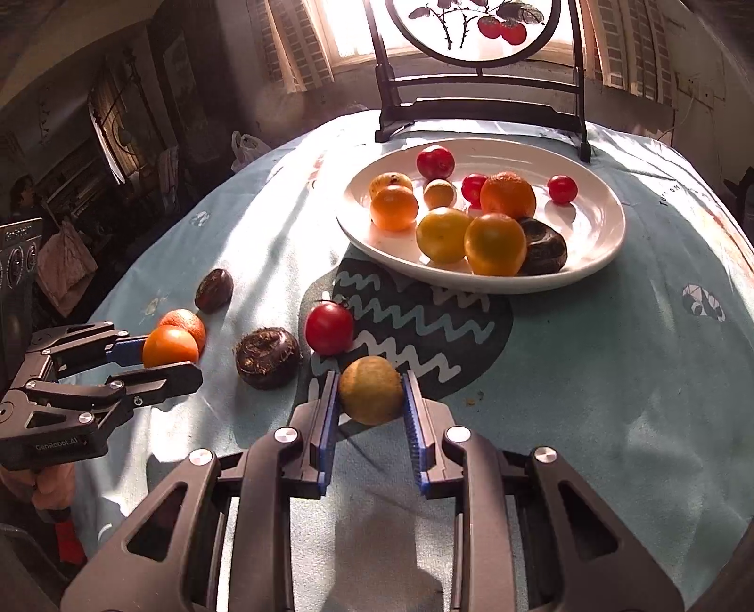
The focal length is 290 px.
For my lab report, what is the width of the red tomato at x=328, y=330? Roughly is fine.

about 0.03 meters

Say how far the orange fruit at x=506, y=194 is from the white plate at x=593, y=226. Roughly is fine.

about 0.09 meters

